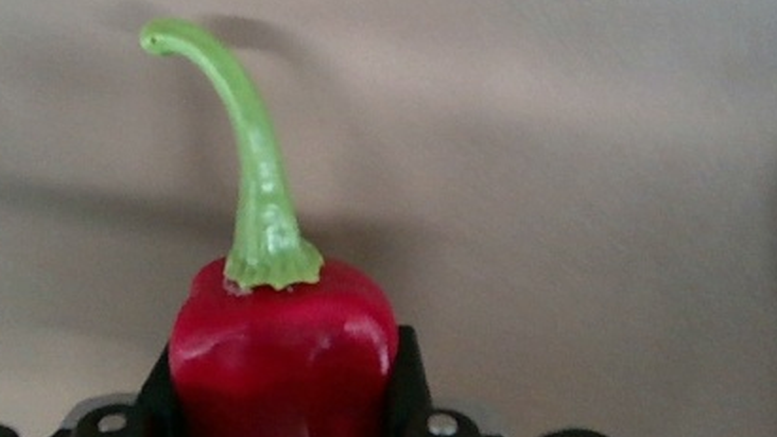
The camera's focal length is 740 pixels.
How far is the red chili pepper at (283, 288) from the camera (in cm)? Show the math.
True size ≈ 3.2 cm
Opposite edges: (188, 297), (371, 281)
Apparent size = √((371 − 188)² + (297 − 281)²) = 184 px
Distance from the camera = focal length × true size / apparent size = 740 × 3.2 / 184 = 12.9 cm
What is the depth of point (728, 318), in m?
0.168
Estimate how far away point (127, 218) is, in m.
0.162
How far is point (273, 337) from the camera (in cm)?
12.0
